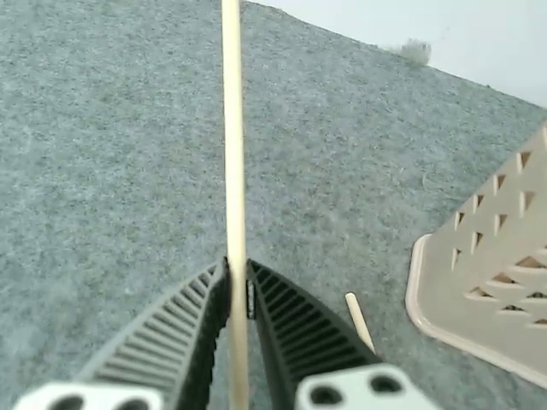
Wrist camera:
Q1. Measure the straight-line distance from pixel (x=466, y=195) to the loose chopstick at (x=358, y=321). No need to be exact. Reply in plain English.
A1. Around 14 centimeters, point to point.

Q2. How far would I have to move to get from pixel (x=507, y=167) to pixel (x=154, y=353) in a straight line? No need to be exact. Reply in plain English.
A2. Estimated: 17 centimeters.

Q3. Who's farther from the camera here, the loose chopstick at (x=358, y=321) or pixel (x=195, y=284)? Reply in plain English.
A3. My answer is the loose chopstick at (x=358, y=321).

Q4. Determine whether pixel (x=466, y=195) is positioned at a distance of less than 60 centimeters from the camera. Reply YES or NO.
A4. YES.

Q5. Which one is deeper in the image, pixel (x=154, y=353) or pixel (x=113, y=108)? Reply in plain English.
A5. Farther: pixel (x=113, y=108)

